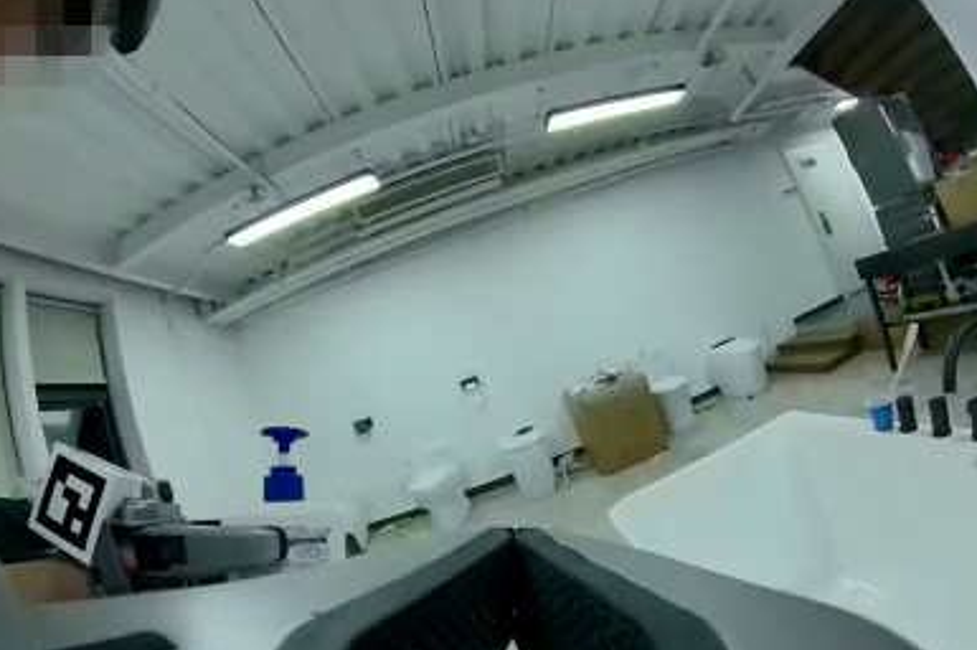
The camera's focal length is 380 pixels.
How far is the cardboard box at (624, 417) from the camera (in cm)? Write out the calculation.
Physical size ≈ 64.1 cm
Endpoints: (580, 435), (656, 405)
Apparent size = √((656 - 580)² + (435 - 405)²) = 82 px
Distance from the camera = focal length · physical size / apparent size = 380 · 64.1 / 82 = 297.0 cm
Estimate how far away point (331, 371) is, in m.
3.704
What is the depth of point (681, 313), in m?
3.741
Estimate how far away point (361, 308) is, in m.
3.755
